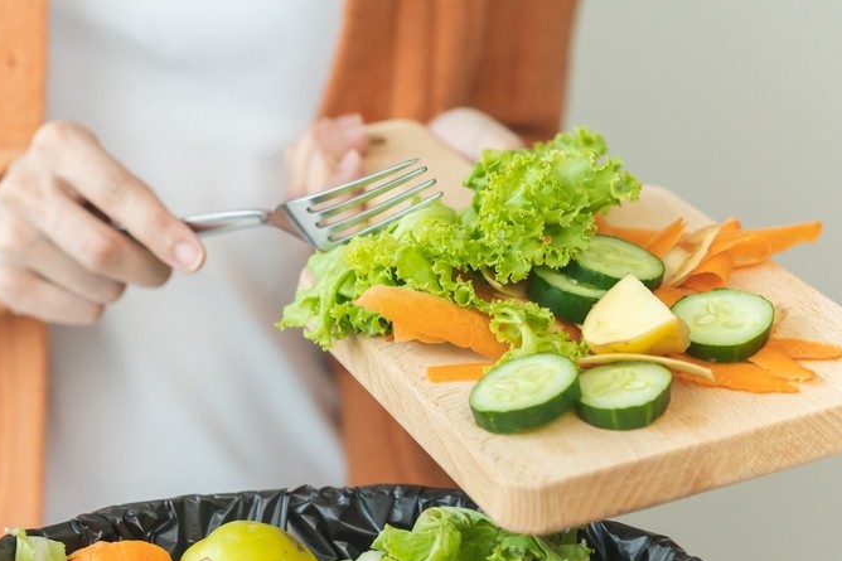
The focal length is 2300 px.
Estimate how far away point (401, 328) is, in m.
0.96
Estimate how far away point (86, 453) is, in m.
1.40
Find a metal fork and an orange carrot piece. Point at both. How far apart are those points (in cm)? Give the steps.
Metal fork: at (332, 208), depth ~ 109.5 cm
Orange carrot piece: at (434, 319), depth ~ 96.3 cm
Offset across the image ~ 7.3 cm
Depth offset = 109.5 - 96.3 = 13.2 cm
Straight-line distance = sqrt(offset across the image**2 + depth offset**2) = sqrt(7.3**2 + 13.2**2) = 15.1 cm
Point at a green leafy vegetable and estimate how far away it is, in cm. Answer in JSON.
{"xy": [475, 246], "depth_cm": 99.6}
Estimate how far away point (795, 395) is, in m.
0.92
